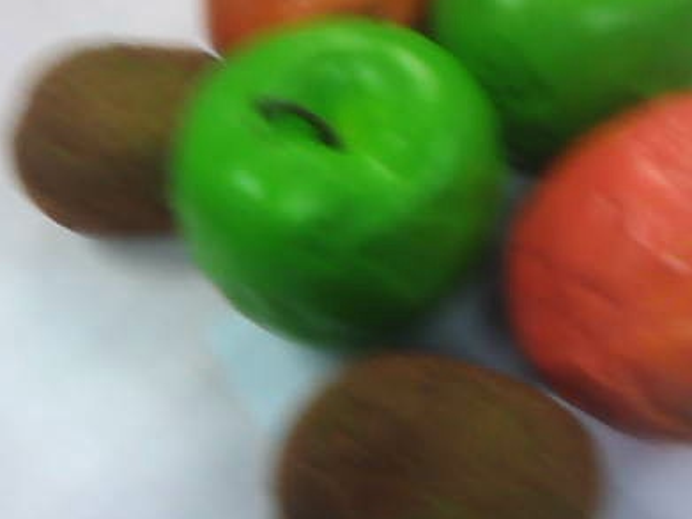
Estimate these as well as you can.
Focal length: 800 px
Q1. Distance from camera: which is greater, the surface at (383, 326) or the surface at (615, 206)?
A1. the surface at (383, 326)

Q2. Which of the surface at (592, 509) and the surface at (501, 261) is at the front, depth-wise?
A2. the surface at (592, 509)

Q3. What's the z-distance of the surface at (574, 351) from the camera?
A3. 163 millimetres

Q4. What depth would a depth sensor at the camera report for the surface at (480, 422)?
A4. 156 millimetres

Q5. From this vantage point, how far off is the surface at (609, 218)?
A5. 158 millimetres

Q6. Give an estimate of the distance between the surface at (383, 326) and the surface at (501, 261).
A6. 59 millimetres

